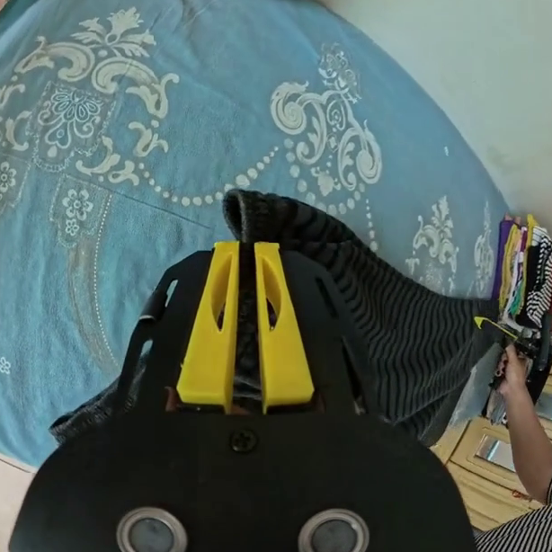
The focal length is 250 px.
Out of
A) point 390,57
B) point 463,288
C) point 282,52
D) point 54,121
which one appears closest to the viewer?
point 54,121

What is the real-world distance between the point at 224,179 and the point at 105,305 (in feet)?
0.835

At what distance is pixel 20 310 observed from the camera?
23.3 cm

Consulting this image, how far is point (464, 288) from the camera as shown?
0.773 meters

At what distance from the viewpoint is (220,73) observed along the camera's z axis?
326 millimetres

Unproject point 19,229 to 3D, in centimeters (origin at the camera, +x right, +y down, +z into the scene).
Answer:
(-34.6, -5.4, 22.3)

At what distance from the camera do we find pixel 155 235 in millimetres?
322

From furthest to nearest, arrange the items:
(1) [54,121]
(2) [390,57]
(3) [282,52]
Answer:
1. (2) [390,57]
2. (3) [282,52]
3. (1) [54,121]

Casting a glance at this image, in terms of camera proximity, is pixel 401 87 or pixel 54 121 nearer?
pixel 54 121

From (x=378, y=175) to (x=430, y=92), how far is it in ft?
1.493

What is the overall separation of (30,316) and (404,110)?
89.8 centimetres

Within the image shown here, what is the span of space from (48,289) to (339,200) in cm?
50.5

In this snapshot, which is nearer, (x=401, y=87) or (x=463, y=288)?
(x=401, y=87)

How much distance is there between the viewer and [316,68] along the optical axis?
0.407 meters

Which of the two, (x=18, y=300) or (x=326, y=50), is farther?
(x=326, y=50)

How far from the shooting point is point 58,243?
256 mm

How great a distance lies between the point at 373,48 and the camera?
1.558 ft

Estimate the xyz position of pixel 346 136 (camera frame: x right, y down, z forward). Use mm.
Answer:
(151, -278, 456)

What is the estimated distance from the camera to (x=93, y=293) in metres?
0.287

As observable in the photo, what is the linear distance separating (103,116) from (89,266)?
22.0 cm

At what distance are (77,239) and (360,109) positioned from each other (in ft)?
1.935

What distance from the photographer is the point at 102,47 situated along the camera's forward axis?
0.739 feet

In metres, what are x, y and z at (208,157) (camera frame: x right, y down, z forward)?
(-0.099, -0.177, 0.341)
